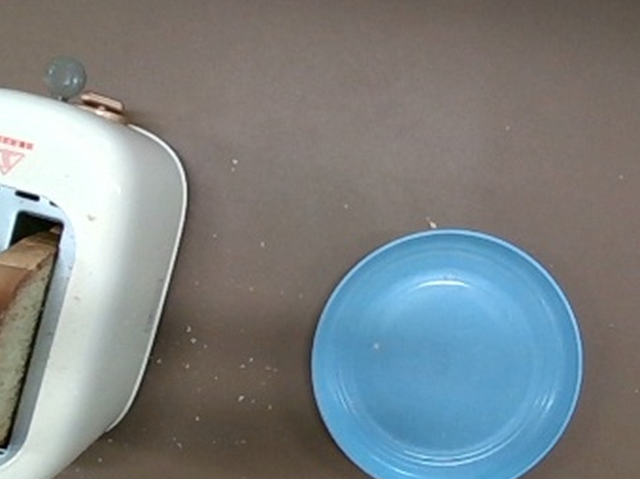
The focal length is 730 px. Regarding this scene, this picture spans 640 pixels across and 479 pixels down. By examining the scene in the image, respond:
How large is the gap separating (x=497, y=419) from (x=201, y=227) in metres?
0.27

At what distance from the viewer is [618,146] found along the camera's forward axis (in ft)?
1.81

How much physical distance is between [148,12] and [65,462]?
0.32 meters

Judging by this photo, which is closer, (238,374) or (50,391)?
(50,391)

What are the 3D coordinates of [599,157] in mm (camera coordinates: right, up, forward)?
(214, 63, 551)

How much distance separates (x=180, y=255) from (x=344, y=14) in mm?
218

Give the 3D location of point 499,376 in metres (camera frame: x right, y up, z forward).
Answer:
(0.135, -0.103, 0.545)

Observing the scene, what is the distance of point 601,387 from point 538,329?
0.07 m

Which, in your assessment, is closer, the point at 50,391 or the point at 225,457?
the point at 50,391

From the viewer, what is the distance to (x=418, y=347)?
545 mm

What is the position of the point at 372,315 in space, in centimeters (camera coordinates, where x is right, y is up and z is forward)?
(4.0, -5.7, 54.3)

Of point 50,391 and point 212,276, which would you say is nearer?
point 50,391

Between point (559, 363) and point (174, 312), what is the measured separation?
290 mm

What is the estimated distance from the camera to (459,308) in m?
0.54

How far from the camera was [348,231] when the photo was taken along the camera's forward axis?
21.67 inches

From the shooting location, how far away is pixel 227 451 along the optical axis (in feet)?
1.82

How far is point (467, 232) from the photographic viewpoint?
52.7cm

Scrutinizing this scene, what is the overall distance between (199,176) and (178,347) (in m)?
0.13

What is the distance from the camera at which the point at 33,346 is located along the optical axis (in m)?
0.40

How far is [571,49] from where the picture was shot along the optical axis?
548 millimetres

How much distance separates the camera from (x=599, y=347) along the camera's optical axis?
555mm
